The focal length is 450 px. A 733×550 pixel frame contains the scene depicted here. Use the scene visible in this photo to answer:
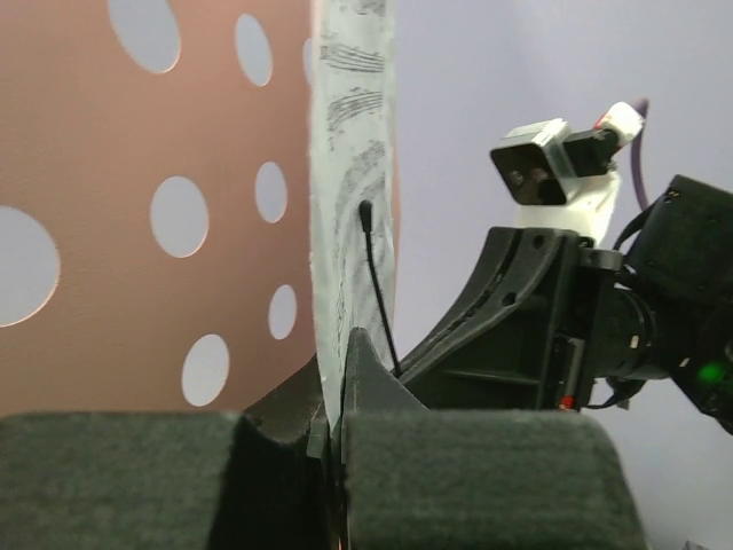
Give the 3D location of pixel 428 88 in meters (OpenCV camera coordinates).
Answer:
(0.087, -0.284, 0.663)

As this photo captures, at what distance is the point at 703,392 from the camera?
0.253 m

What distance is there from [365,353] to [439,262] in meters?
0.663

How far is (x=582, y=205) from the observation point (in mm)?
234

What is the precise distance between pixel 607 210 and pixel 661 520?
776 millimetres

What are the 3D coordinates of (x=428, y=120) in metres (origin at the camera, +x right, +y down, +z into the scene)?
(0.089, -0.242, 0.680)

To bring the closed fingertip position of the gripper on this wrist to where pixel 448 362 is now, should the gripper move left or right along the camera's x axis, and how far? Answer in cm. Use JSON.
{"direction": "right", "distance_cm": 4.3}

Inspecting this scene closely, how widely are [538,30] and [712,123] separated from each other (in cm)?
24.1

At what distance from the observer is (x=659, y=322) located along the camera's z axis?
0.253 meters

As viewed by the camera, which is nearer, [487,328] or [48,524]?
[48,524]

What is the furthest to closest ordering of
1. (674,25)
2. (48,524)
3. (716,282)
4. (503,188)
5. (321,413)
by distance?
(503,188)
(674,25)
(716,282)
(321,413)
(48,524)

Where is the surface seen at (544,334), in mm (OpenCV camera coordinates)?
(84, 26, 216)

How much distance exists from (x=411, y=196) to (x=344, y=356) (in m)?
0.653

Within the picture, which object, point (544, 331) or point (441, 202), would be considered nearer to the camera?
point (544, 331)

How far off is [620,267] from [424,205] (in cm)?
54.3

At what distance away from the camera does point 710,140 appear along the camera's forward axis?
54.5cm

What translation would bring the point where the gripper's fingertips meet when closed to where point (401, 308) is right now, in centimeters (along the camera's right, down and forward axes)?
(6.5, 3.4, 69.5)

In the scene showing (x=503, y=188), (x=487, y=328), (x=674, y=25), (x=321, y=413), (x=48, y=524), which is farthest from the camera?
(x=503, y=188)

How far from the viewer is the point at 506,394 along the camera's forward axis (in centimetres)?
22.3

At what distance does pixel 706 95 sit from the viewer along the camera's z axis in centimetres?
53.3

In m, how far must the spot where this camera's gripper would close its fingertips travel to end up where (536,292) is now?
0.113

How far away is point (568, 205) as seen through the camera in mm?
239

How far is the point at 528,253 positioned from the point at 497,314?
0.036m

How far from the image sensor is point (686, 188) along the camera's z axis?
0.236 metres

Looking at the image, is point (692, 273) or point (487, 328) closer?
point (487, 328)

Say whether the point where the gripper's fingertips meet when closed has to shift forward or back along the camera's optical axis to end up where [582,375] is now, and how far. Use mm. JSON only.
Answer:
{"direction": "forward", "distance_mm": 66}

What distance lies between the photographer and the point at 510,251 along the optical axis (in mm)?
234
